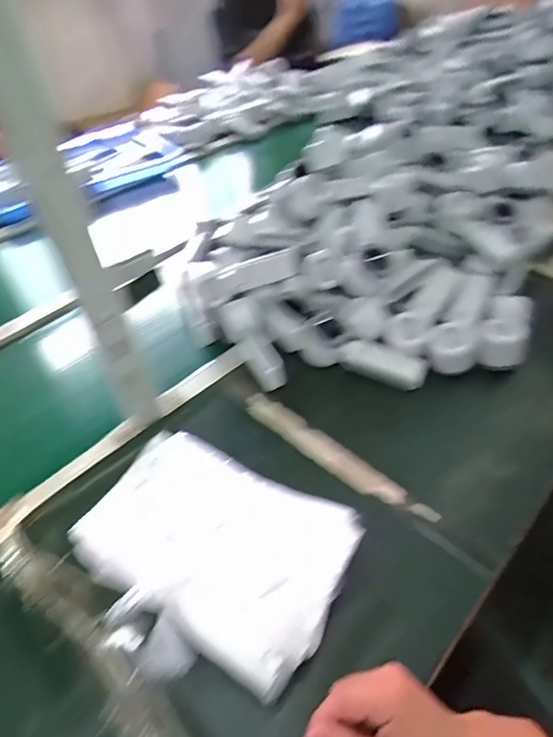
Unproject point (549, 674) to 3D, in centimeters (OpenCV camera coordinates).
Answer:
(73.7, 82.8, 127.9)

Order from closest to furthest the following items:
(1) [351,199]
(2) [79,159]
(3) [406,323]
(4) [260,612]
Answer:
(4) [260,612], (3) [406,323], (1) [351,199], (2) [79,159]

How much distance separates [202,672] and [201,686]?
0.034ft

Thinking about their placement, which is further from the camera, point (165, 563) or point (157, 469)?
point (157, 469)

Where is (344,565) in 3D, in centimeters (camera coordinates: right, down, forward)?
(6.0, 17.6, 42.2)

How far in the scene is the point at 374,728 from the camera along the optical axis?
0.340 metres

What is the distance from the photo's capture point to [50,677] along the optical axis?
0.437m

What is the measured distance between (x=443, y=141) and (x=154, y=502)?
2.940 feet

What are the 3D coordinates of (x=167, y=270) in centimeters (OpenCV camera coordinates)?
(-21.1, -18.9, 91.4)

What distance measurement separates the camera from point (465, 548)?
49.2cm

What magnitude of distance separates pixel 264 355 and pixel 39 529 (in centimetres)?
33.6

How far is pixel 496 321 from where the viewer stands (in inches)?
26.61

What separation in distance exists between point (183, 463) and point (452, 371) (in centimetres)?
38.9

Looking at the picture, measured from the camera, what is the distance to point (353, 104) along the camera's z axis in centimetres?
135.9

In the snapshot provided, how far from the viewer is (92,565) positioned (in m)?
0.444

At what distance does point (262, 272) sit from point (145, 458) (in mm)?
344

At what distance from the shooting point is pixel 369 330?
700mm

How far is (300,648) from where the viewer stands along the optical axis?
39.1 centimetres

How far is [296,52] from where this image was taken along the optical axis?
6.290 feet

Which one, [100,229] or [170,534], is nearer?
[170,534]

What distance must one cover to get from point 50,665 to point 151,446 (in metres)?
0.220

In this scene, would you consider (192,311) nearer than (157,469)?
No

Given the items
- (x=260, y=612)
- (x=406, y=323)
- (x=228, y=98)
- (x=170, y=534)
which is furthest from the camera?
(x=228, y=98)
